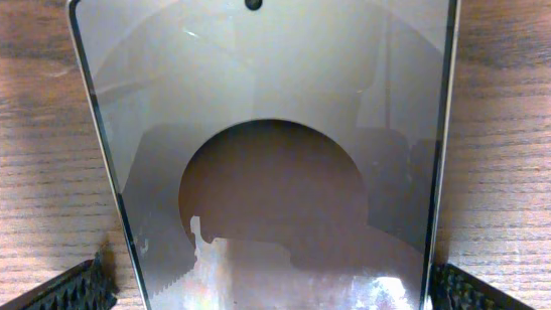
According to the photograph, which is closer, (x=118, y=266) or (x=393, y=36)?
(x=393, y=36)

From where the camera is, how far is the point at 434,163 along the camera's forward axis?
0.073 meters

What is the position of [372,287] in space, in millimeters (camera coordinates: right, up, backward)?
(26, -35, -86)

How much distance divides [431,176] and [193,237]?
0.060 meters

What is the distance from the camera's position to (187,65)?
69 mm

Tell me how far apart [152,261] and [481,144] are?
0.090 meters

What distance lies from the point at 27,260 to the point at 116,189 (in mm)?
46

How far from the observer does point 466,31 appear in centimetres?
7.3

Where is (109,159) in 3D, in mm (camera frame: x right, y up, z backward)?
(-39, -1, -76)

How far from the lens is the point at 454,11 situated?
0.206 feet

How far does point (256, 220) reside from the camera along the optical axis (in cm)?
8.1

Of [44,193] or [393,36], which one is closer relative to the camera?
[393,36]

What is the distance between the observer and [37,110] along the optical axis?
0.269ft

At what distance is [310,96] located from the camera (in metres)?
0.069

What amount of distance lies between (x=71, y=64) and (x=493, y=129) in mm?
103

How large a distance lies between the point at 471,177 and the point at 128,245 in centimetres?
9.1

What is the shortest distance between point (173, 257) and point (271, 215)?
0.029m

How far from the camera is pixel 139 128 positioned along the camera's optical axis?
0.074 meters

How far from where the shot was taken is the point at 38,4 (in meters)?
0.074

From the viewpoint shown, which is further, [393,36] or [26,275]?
[26,275]

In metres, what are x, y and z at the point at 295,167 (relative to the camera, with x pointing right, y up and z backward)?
(0.005, -0.003, -0.076)
